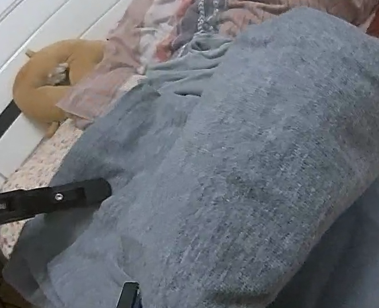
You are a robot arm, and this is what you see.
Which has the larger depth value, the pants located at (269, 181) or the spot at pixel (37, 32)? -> It's the spot at pixel (37, 32).
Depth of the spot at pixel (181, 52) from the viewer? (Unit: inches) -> That's 22.4in.
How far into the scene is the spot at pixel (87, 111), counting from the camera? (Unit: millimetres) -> Roughly 876mm from the viewpoint.
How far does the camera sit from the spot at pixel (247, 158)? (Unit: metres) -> Estimated at 0.095m.
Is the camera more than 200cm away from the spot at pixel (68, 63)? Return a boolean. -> False
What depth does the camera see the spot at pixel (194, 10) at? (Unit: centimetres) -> Looks like 68.8cm.
